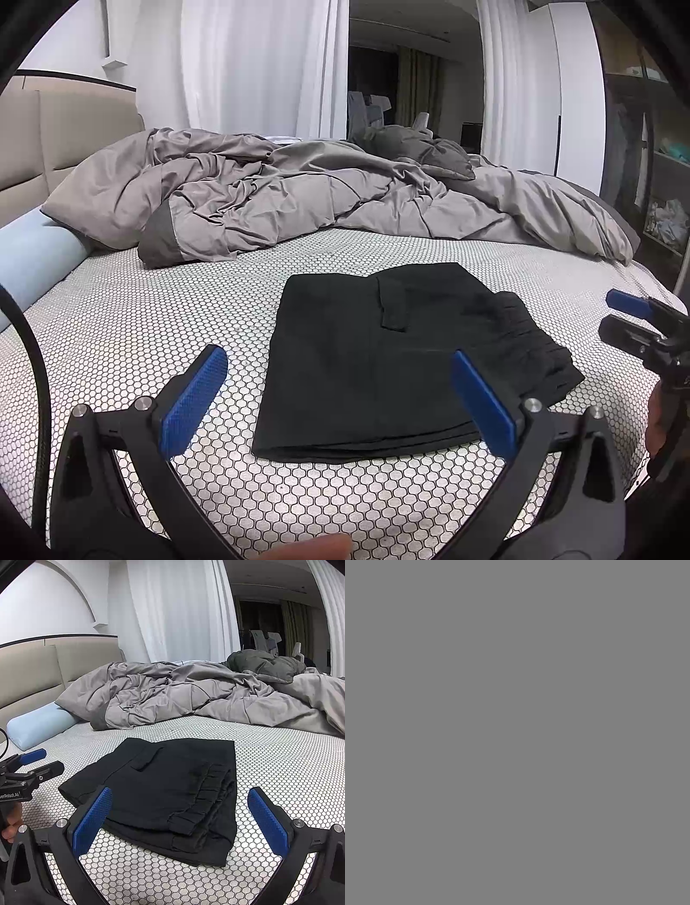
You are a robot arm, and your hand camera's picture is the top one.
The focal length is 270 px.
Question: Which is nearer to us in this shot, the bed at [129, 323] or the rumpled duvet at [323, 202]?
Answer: the bed

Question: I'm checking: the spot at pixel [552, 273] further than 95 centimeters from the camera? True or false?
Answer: false

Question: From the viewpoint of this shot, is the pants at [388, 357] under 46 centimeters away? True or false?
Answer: true

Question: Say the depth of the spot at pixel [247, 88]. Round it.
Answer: roughly 156 centimeters

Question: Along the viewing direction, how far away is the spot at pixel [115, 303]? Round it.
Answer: roughly 34 centimeters

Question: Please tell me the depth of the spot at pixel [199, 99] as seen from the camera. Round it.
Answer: roughly 145 centimeters

